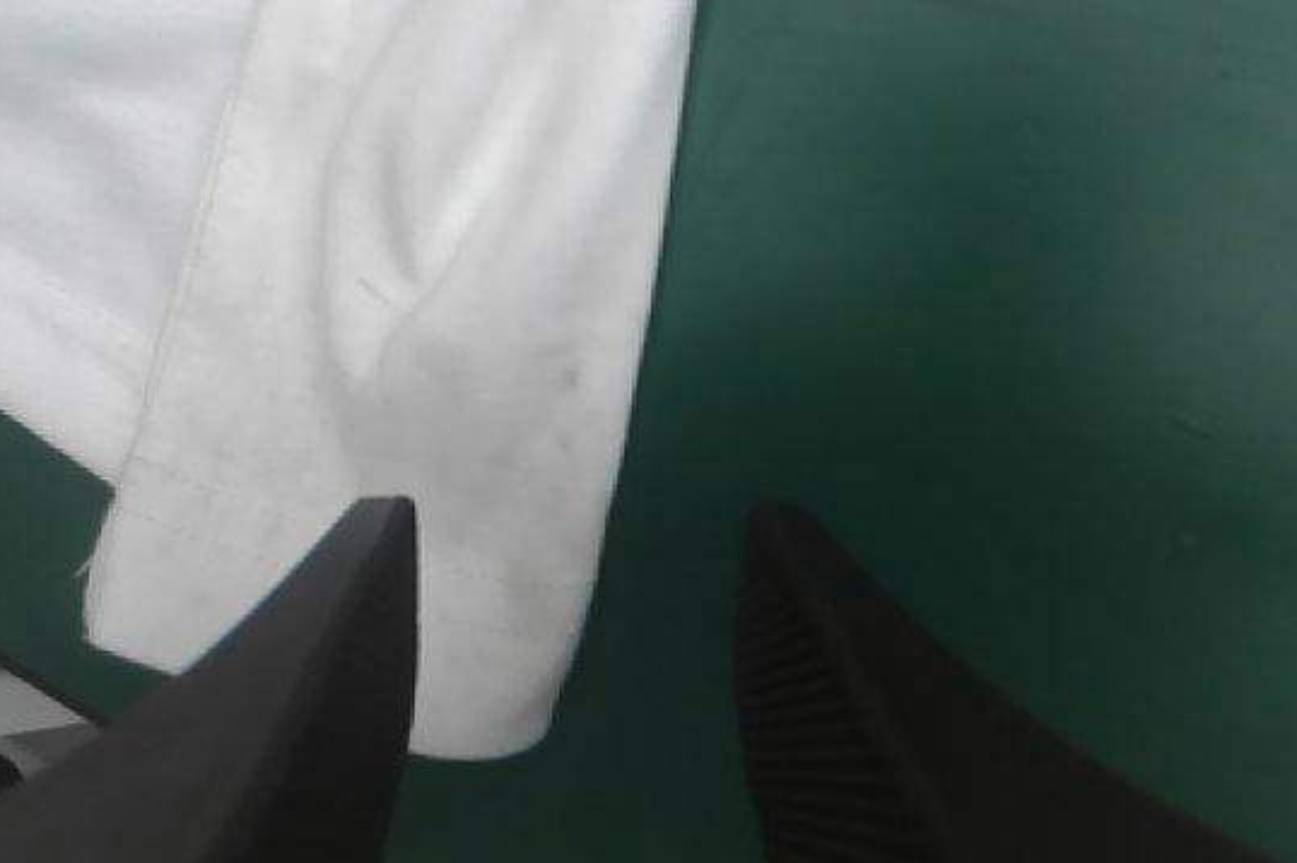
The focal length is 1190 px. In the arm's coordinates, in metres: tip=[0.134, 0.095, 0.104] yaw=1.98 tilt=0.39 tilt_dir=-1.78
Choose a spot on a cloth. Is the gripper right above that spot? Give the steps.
Cloth: pixel (242, 85)
Spot straight below the gripper: (654, 490)
Offset right in the image ≈ -0.059 m
Offset up in the image ≈ 0.051 m
Image right, in the arm's axes = (cos(yaw), sin(yaw)) = (cos(1.98), sin(1.98)) = (-0.398, 0.917)
Image up, in the arm's axes = (-sin(yaw), cos(yaw)) = (-0.917, -0.398)
Move = offset right × image right + offset up × image up = -0.059 × (-0.398, 0.917) + 0.051 × (-0.917, -0.398) = (-0.023, -0.074) m
New position = tip + move = (0.134, 0.095) + (-0.023, -0.074) = (0.111, 0.021) m
Length of the move = √((-0.023)² + (-0.074)²) = 0.077 m
Lined up (within 0.02 m)? 0.077 ≥ 0.02, so no
